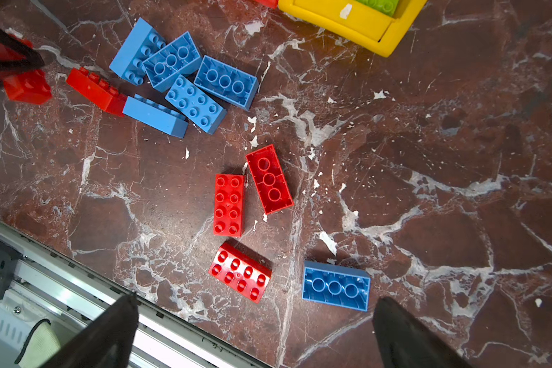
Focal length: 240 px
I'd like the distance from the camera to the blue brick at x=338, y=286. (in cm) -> I'd estimate 24.9 cm.
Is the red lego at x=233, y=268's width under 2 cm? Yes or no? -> No.
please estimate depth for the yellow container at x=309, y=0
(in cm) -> Its depth is about 22.9 cm.
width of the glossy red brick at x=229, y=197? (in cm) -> About 3.2 cm across.
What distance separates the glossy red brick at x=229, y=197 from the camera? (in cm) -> The depth is 26.7 cm.
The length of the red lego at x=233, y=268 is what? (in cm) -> Around 6.1 cm long.
